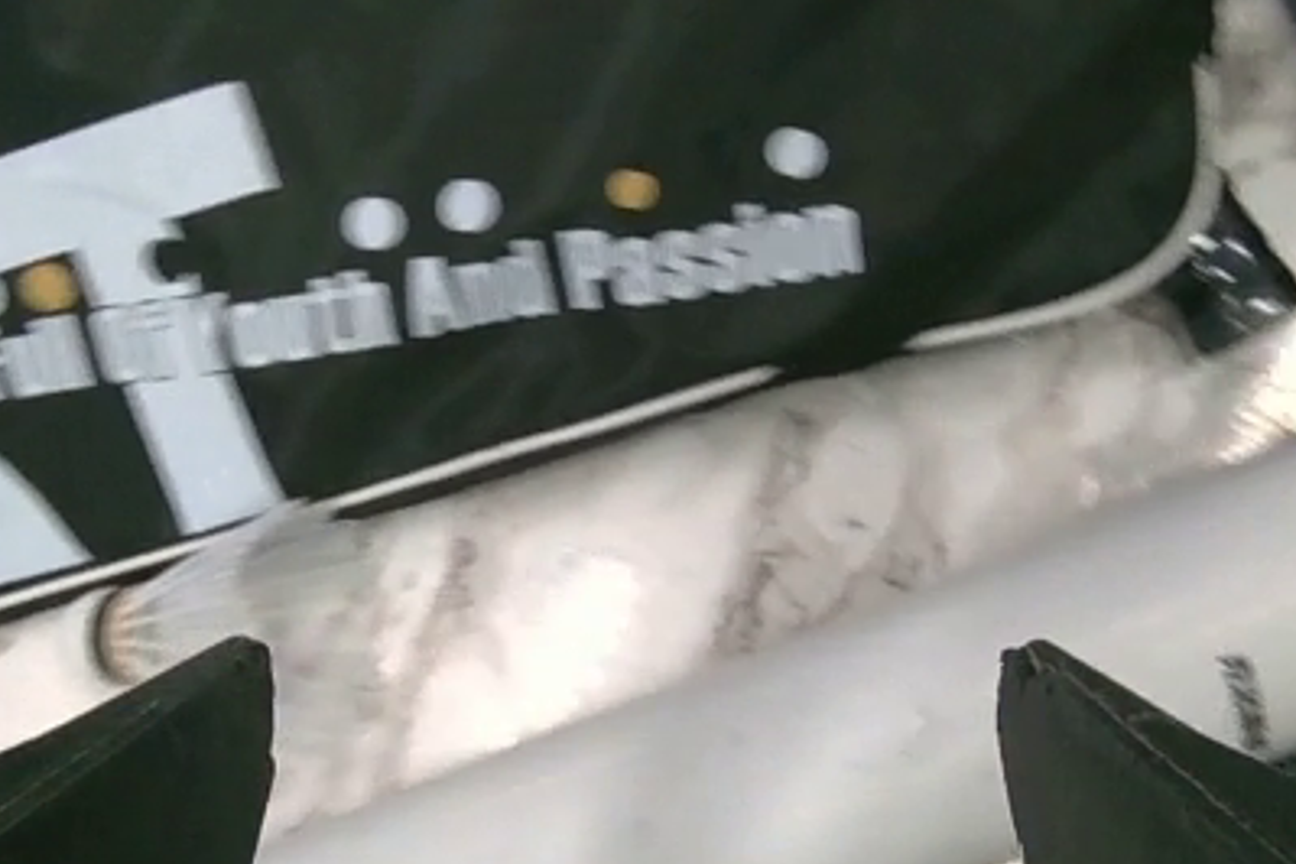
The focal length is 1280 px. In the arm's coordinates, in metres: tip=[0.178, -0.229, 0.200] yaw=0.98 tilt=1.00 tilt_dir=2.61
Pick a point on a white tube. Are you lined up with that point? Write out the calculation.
White tube: at (670, 839)
Where the gripper would land if lowered straight down: (726, 667)
Offset right in the picture ≈ -0.011 m
Offset up in the picture ≈ -0.036 m
Picture right, in the arm's axes = (cos(yaw), sin(yaw)) = (cos(0.98), sin(0.98)) = (0.557, 0.830)
Picture up, in the arm's axes = (-sin(yaw), cos(yaw)) = (-0.830, 0.557)
Move = offset right × picture right + offset up × picture up = -0.011 × (0.557, 0.830) + (-0.036) × (-0.830, 0.557) = (0.024, -0.029) m
Goal = tip + move = (0.178, -0.229) + (0.024, -0.029) = (0.202, -0.258) m
Length of the move = √(0.024² + (-0.029)²) = 0.038 m
Lined up (within 0.02 m)? 0.038 ≥ 0.02, so no
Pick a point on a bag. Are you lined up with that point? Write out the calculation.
Bag: at (115, 199)
Where the gripper would land if lowered straight down: (726, 667)
Offset right in the picture ≈ -0.145 m
Offset up in the picture ≈ 0.111 m
Picture right, in the arm's axes = (cos(yaw), sin(yaw)) = (cos(0.98), sin(0.98)) = (0.557, 0.830)
Picture up, in the arm's axes = (-sin(yaw), cos(yaw)) = (-0.830, 0.557)
Move = offset right × picture right + offset up × picture up = -0.145 × (0.557, 0.830) + 0.111 × (-0.830, 0.557) = (-0.173, -0.059) m
Goal = tip + move = (0.178, -0.229) + (-0.173, -0.059) = (0.005, -0.288) m
Length of the move = √((-0.173)² + (-0.059)²) = 0.183 m
Lined up (within 0.02 m)? 0.183 ≥ 0.02, so no
